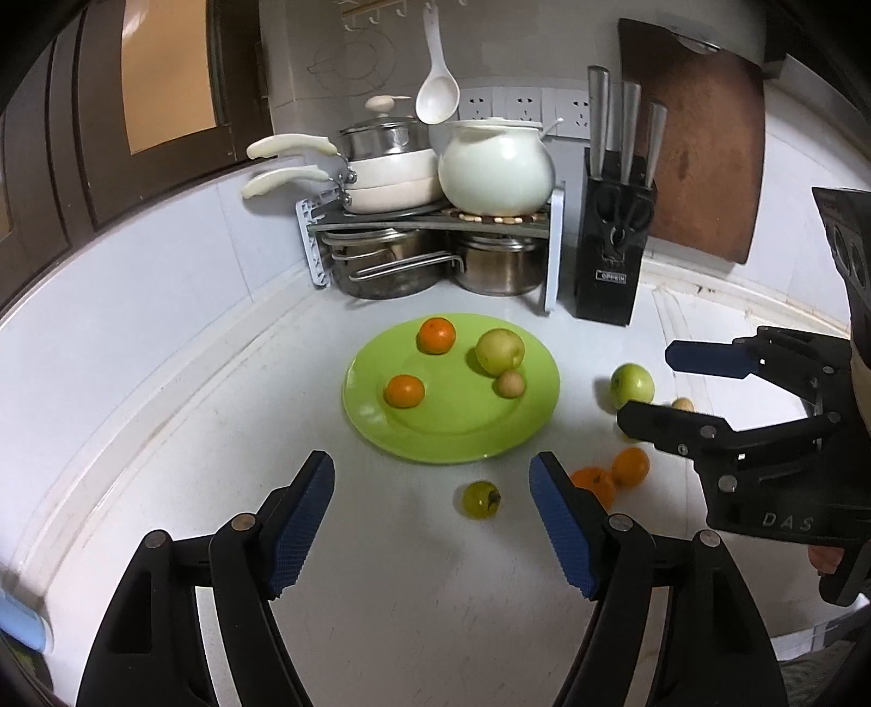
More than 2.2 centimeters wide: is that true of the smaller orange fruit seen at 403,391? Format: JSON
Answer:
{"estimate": true}
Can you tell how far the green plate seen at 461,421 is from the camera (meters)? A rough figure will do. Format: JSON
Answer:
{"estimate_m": 0.31}
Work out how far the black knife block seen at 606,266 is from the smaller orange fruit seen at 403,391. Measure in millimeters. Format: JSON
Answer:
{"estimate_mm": 303}
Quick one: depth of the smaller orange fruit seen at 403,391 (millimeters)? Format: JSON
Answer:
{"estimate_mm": 312}
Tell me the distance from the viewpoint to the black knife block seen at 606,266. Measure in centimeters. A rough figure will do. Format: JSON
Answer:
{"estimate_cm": 38}
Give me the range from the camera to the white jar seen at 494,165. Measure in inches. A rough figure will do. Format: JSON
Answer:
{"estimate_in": 13}
